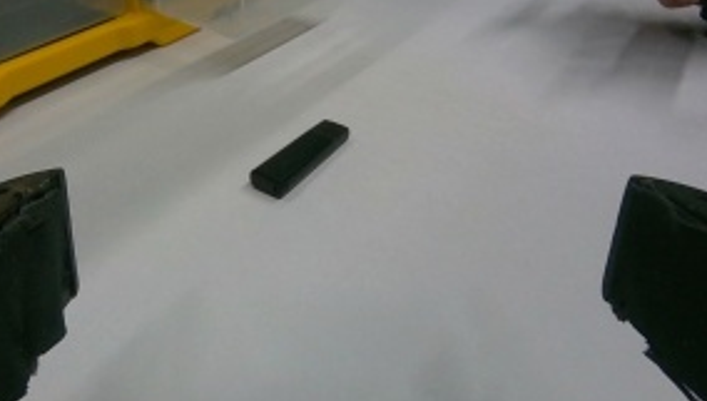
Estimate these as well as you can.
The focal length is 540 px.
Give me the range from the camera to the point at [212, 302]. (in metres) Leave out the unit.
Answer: 0.191
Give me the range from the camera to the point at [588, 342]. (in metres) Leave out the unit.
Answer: 0.196
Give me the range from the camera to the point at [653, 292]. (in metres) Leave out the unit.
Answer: 0.087
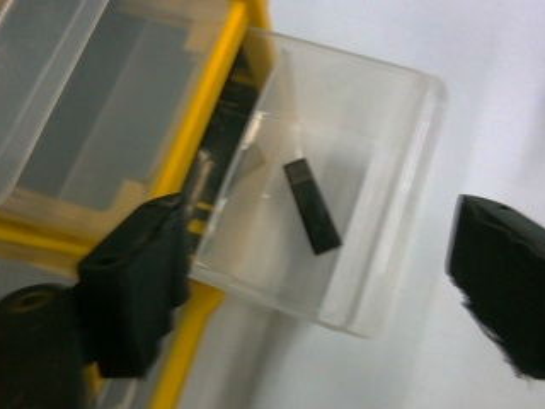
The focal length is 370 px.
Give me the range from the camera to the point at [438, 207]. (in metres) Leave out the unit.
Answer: 0.245
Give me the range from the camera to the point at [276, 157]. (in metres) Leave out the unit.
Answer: 0.267
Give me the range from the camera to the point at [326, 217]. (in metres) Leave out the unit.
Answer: 0.221
